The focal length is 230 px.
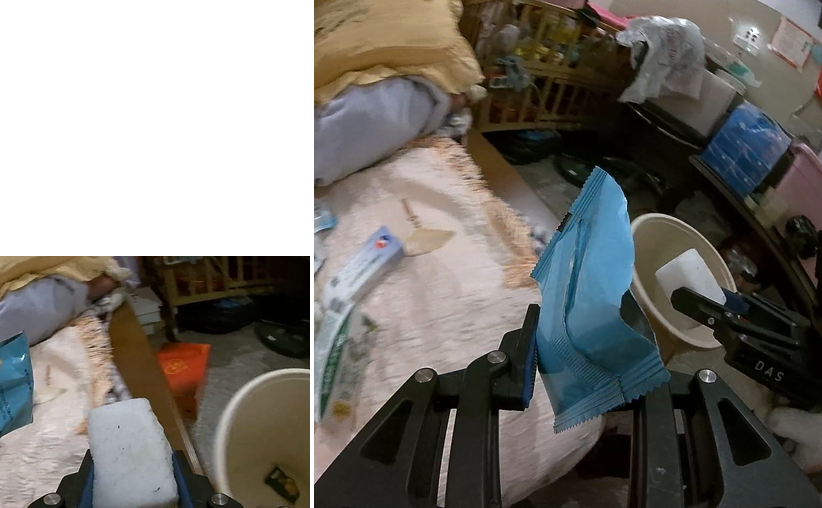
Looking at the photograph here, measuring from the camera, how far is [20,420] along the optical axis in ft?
0.50

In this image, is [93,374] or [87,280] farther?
[87,280]

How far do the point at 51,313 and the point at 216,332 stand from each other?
904 millimetres

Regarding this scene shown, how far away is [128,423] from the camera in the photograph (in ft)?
0.36

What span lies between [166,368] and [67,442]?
0.64 meters

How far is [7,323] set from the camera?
1.266 ft

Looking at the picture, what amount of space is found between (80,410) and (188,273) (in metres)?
0.90

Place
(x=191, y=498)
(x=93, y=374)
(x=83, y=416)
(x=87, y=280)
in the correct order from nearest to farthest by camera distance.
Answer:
(x=191, y=498) < (x=83, y=416) < (x=93, y=374) < (x=87, y=280)

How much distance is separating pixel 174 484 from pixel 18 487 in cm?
22.2

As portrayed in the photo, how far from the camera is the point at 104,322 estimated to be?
0.46 meters

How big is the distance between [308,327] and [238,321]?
418 millimetres

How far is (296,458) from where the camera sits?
1.214 feet

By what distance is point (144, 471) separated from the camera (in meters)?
0.09

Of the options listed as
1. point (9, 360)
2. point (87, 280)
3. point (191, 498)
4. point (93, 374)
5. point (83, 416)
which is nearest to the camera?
point (191, 498)

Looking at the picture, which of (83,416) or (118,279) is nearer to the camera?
(83,416)

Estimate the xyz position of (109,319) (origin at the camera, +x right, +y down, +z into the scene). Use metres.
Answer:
(-0.097, -0.136, 0.469)

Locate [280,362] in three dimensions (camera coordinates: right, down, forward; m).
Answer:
(0.595, -0.101, 0.942)

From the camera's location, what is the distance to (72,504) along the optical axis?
0.07 meters

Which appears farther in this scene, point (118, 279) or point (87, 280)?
point (118, 279)

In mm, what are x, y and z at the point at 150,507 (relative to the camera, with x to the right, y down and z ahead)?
(-1, 53, 85)

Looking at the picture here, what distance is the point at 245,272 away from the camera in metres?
0.97

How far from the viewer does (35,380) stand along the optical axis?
0.38 m

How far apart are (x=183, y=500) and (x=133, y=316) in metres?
0.45
